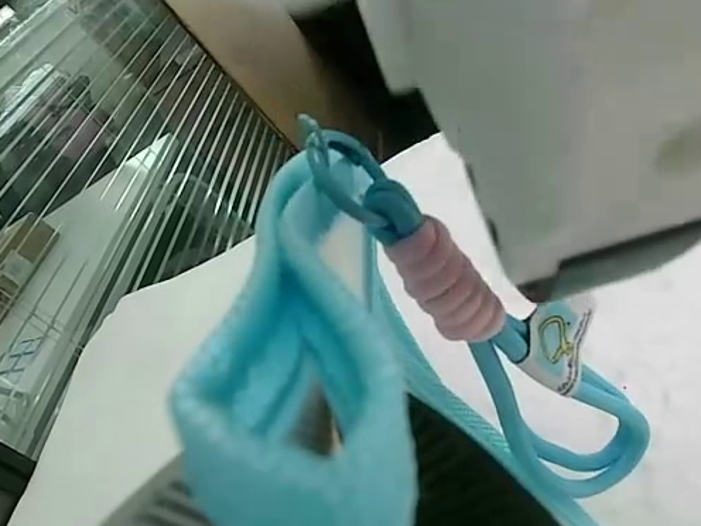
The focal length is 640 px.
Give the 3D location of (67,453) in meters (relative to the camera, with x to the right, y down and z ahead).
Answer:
(-0.182, 0.122, 0.421)

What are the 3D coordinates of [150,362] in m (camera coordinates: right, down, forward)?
(-0.131, 0.065, 0.426)

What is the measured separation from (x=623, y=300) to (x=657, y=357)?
0.095ft

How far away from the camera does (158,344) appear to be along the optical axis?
0.433 meters

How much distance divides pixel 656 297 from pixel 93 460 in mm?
333

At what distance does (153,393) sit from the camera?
0.405m

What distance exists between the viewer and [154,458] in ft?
1.212

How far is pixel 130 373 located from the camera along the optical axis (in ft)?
1.414

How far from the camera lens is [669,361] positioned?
0.766 feet

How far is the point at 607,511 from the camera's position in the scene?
0.218 meters

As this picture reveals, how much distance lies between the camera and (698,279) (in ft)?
0.801

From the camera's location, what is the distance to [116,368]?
0.446 meters

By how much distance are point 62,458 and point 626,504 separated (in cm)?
34.6

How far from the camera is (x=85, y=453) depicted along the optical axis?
41.0 centimetres

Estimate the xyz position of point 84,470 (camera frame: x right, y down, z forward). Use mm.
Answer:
(-162, 126, 400)
